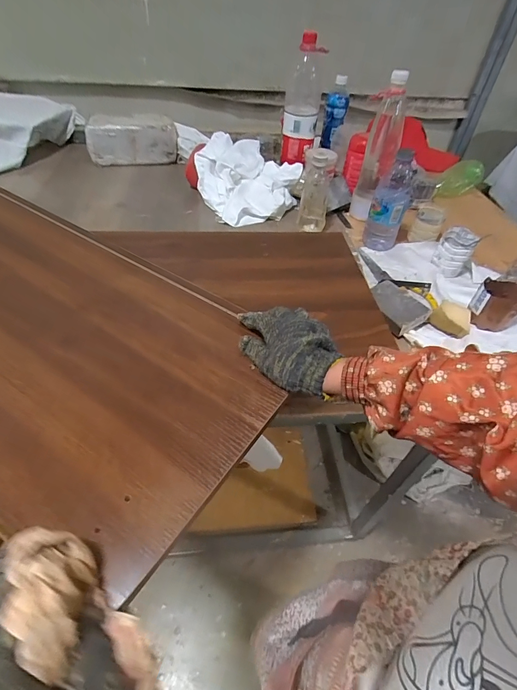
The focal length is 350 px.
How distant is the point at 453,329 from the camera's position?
1.892ft

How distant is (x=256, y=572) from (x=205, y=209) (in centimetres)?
103.7

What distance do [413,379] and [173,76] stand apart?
1304mm

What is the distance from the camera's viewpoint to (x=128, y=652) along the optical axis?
0.24 metres

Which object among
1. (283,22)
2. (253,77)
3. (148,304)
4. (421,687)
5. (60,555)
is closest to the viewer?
(421,687)

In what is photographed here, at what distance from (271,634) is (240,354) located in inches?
18.26

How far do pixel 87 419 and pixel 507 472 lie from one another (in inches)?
15.12

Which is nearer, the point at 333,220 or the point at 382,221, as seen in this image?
the point at 382,221

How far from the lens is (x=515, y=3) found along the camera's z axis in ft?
3.60

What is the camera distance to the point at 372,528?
3.590 ft

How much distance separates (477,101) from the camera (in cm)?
119.6

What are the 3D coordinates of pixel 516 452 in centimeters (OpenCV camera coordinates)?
(20.4, 8.5, 27.7)

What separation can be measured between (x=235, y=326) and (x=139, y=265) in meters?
0.20

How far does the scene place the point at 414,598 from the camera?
0.22 m

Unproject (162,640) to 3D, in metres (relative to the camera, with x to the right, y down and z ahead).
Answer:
(-0.257, 0.787, 0.933)

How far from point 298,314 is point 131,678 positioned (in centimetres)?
36.1

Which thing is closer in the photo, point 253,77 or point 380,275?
point 380,275

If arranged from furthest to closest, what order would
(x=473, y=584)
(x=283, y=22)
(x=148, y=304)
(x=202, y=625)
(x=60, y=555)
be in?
(x=202, y=625), (x=283, y=22), (x=148, y=304), (x=60, y=555), (x=473, y=584)

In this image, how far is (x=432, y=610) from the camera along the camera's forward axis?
0.21m

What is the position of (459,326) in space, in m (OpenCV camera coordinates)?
(0.323, -0.030, 0.561)

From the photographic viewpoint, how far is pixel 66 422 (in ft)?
1.17

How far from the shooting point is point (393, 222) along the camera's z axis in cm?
70.4
